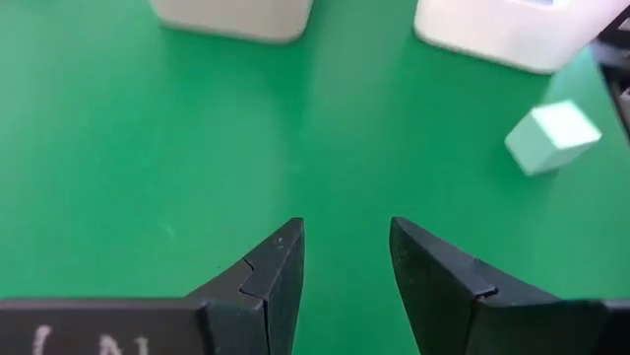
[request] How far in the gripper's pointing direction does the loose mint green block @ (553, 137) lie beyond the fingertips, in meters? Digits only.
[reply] 0.081
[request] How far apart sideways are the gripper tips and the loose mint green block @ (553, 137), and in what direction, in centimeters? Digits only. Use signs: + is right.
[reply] +12.3
